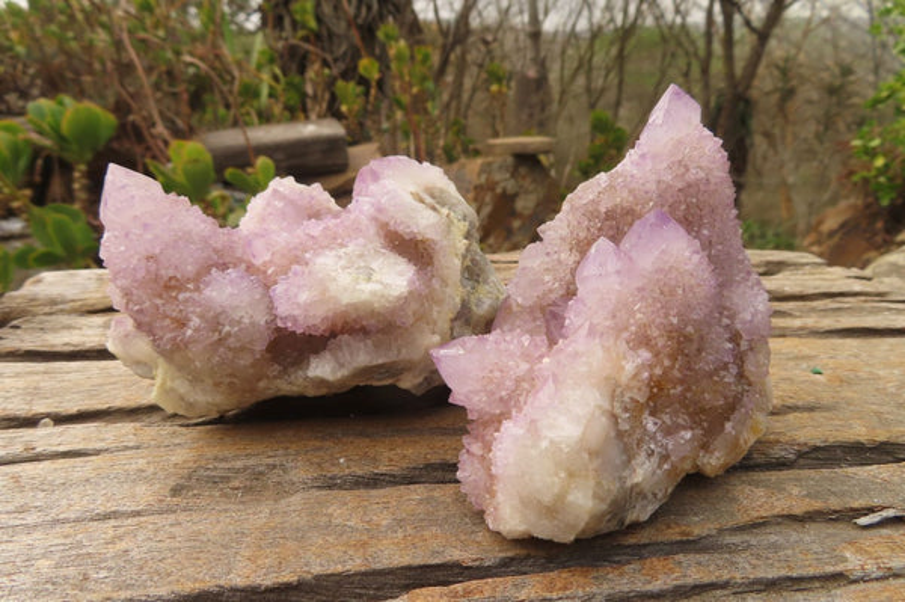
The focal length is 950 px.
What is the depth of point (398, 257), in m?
0.497
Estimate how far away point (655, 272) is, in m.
0.459
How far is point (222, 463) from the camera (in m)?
0.490
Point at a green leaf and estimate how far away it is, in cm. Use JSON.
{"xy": [86, 130], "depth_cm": 86.1}
